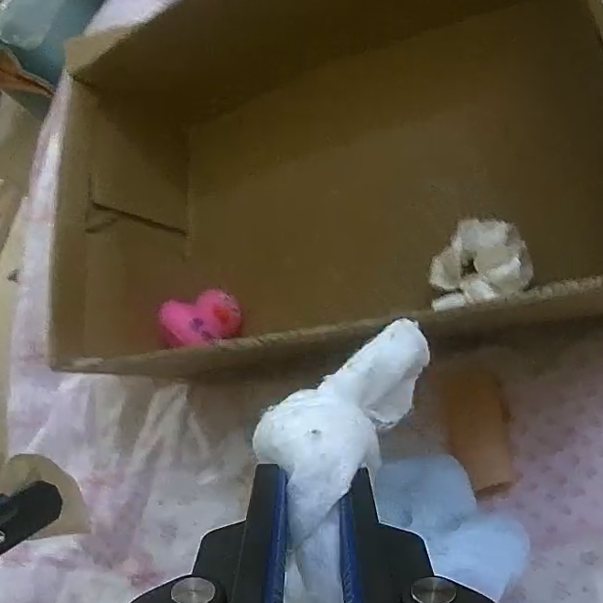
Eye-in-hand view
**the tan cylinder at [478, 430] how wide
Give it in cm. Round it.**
3 centimetres

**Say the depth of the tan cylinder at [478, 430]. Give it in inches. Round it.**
I'd say 9 inches.

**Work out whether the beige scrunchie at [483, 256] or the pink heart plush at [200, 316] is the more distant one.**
It's the pink heart plush.

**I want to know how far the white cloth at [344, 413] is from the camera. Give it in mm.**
That's 130 millimetres.

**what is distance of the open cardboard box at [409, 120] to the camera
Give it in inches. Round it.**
Around 11 inches.

